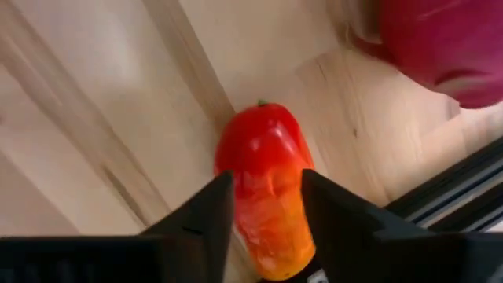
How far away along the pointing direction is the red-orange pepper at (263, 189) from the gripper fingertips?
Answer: 0.019 m along the approach axis.
